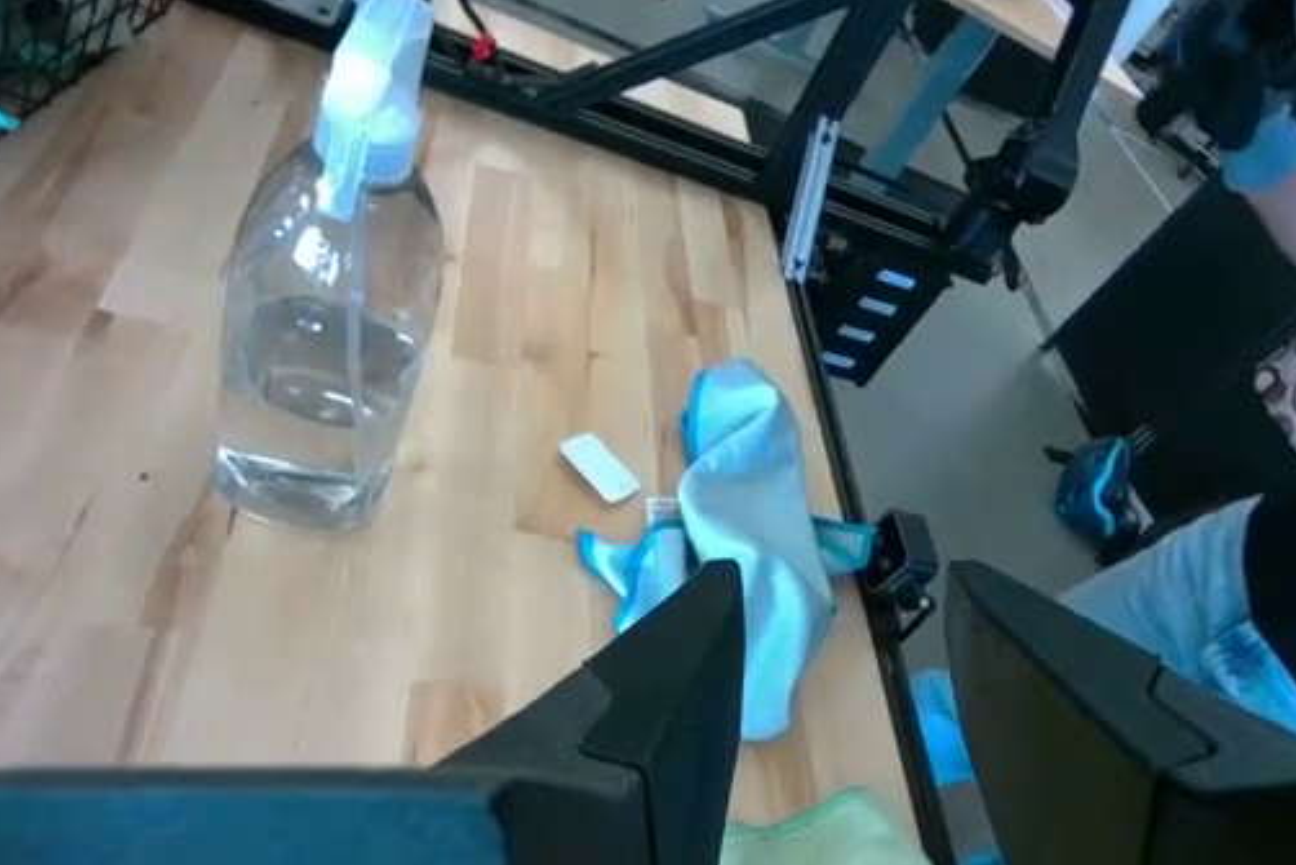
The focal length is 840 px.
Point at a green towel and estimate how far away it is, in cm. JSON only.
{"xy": [830, 858], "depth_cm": 41.6}
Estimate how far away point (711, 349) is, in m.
0.653
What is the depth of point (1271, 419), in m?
2.277
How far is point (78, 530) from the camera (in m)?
0.361
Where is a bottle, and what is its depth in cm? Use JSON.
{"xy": [336, 256], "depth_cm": 30.3}
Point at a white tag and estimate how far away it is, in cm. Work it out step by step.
Location: (589, 455)
Edge pixels: (571, 438), (628, 495)
Apparent size = √((628 - 571)² + (495 - 438)²) = 81 px
Real size ≈ 5.1 cm
Distance = focal length × real size / apparent size = 840 × 5.1 / 81 = 52.9 cm
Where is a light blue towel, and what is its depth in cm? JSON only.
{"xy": [744, 520], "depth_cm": 49.9}
